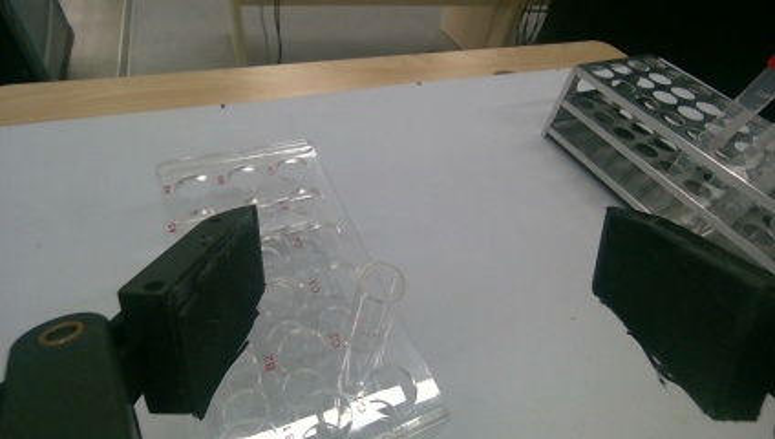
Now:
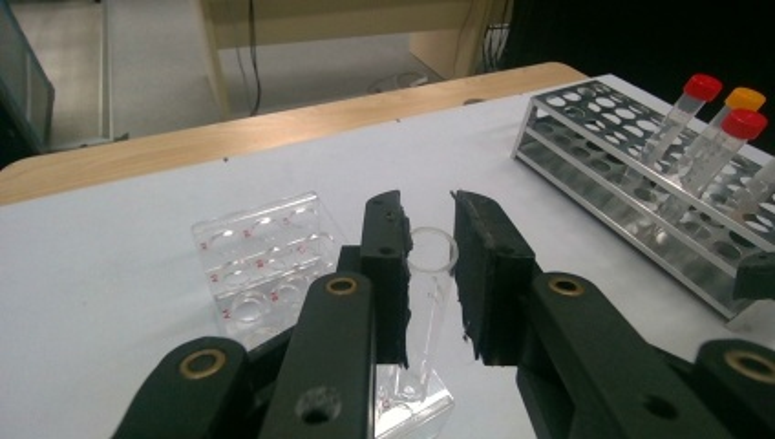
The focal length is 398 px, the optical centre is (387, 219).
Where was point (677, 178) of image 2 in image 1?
[743, 170]
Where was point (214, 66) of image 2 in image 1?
[236, 23]
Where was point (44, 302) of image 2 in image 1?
out of view
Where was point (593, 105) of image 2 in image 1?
[645, 80]
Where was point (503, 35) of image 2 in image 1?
[540, 19]
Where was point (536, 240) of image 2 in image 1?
[563, 231]
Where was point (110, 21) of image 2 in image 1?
out of view
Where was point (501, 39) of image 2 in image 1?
[537, 23]
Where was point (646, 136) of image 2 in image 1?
[707, 120]
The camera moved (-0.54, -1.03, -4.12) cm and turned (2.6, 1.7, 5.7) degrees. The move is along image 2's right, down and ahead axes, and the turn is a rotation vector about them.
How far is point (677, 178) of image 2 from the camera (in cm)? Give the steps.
In image 1: (743, 170)
Lens distortion: small
With the camera's turn undone = (743, 170) rotated by (-2.6, -1.7, -5.7) degrees = (715, 156)
Disparity in x = 715 − 677 = 38 px
Pixels from centre = 715 − 387 = 328 px
Depth = (focal length × move right − pixels from centre × move ahead) ÷ disparity = (398 × (-0.54) − 328 × (-4.12)) ÷ 38 = (-214.92 − (-1351.36)) ÷ 38 = 1136.44 ÷ 38 = 29.9 cm
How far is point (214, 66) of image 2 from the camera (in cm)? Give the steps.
In image 1: (236, 23)
Lens distortion: small
With the camera's turn undone = (236, 23) rotated by (-2.6, -1.7, -5.7) degrees = (208, 59)
Disparity in y = 59 − 66 = -7 px, too small to triangulate
Estimated depth ≈ 146.4 cm
